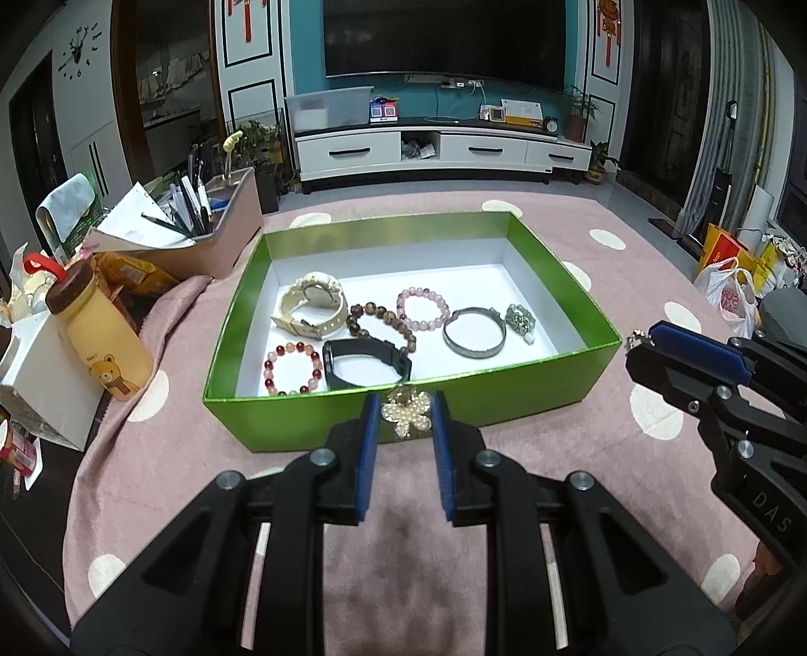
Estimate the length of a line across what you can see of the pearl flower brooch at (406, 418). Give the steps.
Real size ≈ 2.2 cm
Opposite edges: (406, 384), (406, 438)
Size in pixels = 438 - 384 = 54 px
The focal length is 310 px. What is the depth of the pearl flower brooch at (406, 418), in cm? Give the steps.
Distance from the camera = focal length × real size / size in pixels = 310 × 2.2 / 54 = 12.6 cm
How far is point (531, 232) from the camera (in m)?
0.287
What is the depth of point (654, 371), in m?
0.097
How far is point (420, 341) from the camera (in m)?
0.282
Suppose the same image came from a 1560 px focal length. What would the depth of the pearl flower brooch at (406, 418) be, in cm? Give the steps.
Distance from the camera = focal length × real size / size in pixels = 1560 × 2.2 / 54 = 63.6 cm
